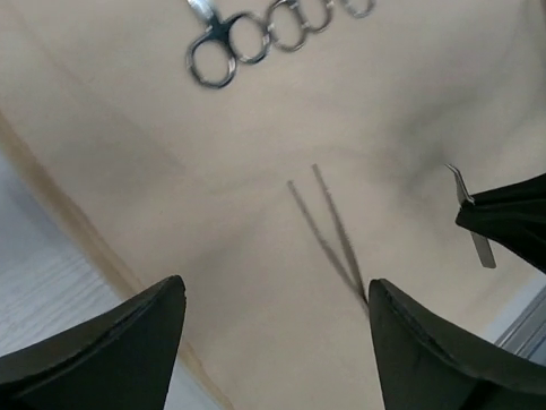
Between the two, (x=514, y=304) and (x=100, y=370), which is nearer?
(x=100, y=370)

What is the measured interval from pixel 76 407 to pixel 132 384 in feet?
0.09

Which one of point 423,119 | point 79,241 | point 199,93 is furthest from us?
point 423,119

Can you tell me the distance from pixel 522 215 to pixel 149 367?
0.20m

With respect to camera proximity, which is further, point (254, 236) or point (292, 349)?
point (292, 349)

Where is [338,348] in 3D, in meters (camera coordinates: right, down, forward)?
(0.049, 0.107, 0.324)

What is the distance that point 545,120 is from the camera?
1.353 feet

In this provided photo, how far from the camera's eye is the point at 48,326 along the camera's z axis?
0.23 meters

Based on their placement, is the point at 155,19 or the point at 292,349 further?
the point at 292,349

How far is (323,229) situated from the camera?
0.998 feet

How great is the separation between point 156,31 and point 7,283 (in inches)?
5.81

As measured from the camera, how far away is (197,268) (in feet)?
0.86

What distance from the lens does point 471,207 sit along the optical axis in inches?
9.98

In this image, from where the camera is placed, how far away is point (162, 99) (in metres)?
0.24

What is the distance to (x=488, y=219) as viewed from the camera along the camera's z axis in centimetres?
24.1

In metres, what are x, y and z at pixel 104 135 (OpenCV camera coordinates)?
(-0.085, -0.035, 0.232)

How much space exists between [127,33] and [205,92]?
1.90 inches

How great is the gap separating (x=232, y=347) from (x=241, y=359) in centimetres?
1.2

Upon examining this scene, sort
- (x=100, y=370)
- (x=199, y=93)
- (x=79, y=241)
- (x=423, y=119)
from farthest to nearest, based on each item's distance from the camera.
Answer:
(x=423, y=119)
(x=199, y=93)
(x=79, y=241)
(x=100, y=370)

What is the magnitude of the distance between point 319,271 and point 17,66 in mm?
208

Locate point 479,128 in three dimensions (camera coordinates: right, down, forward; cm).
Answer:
(17.4, -6.4, 36.9)

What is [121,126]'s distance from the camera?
0.773 feet

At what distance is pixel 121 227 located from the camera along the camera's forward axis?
241 millimetres
